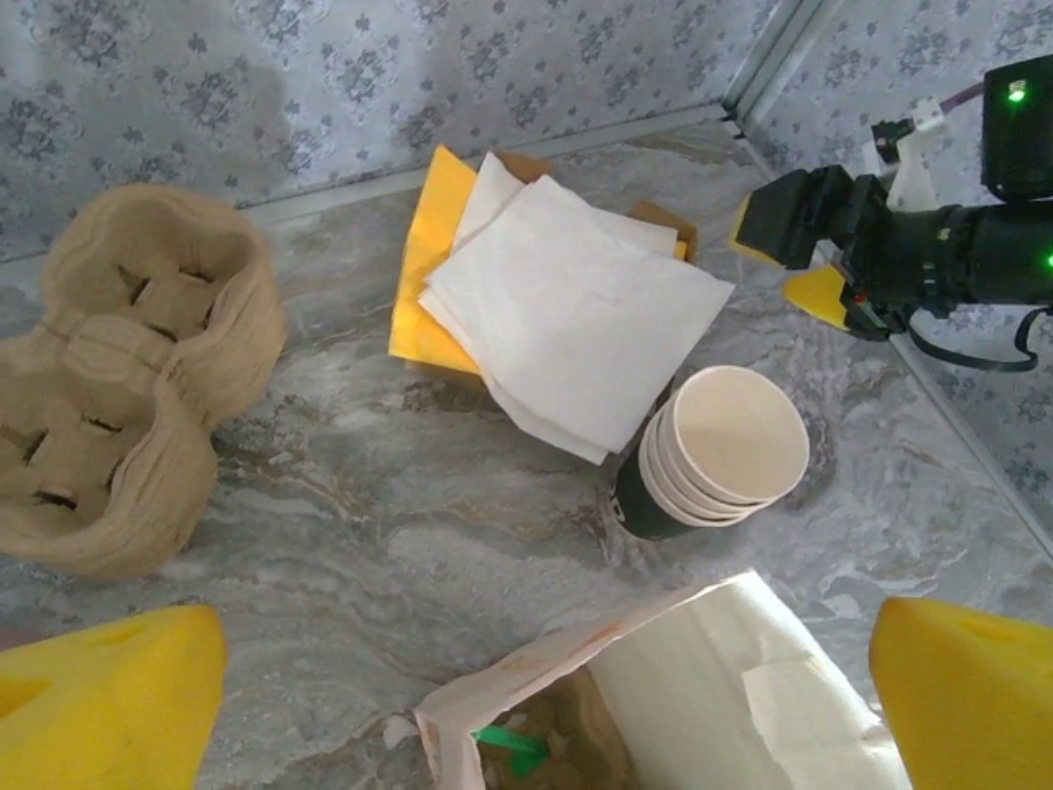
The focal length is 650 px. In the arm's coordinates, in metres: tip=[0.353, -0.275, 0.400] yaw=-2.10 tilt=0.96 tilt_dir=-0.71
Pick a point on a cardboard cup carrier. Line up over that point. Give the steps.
Cardboard cup carrier: pixel (124, 387)
Spot straight below the gripper: (397, 718)
Error right in the picture ≈ -0.165 m
Error up in the picture ≈ 0.150 m
Picture right, in the arm's axes = (cos(yaw), sin(yaw)) = (cos(-2.10), sin(-2.10)) = (-0.505, -0.863)
Picture up, in the arm's axes = (-sin(yaw), cos(yaw)) = (0.863, -0.505)
Move = error right · picture right + error up · picture up = -0.165 · (-0.505, -0.863) + 0.150 · (0.863, -0.505) = (0.213, 0.067) m
New position = tip + move = (0.353, -0.275) + (0.213, 0.067) = (0.566, -0.208) m
Length of the move = √(0.213² + 0.067²) = 0.223 m
Already lined up (within 0.02 m)? 0.223 ≥ 0.02, so no
